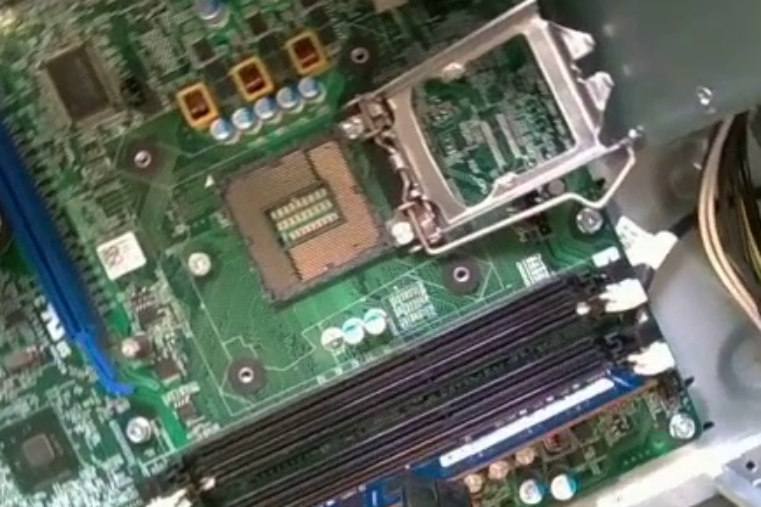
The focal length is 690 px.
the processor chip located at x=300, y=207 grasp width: 3.8 cm
